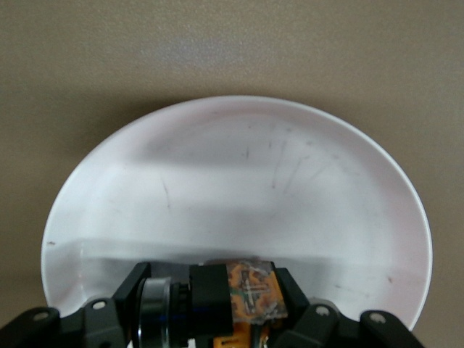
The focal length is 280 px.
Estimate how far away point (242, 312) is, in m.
0.120
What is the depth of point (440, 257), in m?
0.153
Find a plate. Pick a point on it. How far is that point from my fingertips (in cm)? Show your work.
Where the fingertips would meet: pixel (215, 277), depth ≈ 16.4 cm
Plate: pixel (271, 179), depth ≈ 13.6 cm
Ahead = object depth - fingertip depth = 13.6 - 16.4 = -2.8 cm
Right of the fingertips ≈ 2.9 cm
Down from the fingertips ≈ -5.8 cm
Straight-line distance = sqrt(ahead^2 + right^2 + down^2) = sqrt((-2.8)^2 + 2.9^2 + (-5.8)^2) = 7.1 cm
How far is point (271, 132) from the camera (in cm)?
12.7
